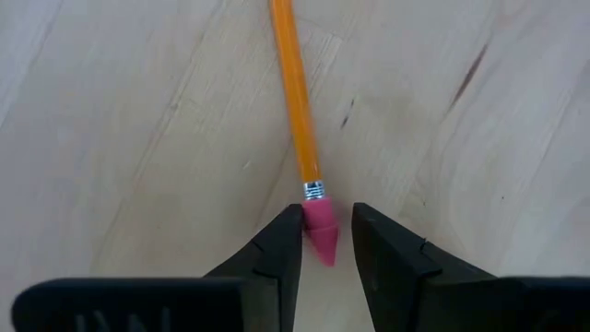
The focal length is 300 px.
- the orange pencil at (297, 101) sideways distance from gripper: left: 0.4 inches
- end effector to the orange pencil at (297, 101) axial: 0.5 inches
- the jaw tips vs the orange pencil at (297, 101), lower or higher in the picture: lower
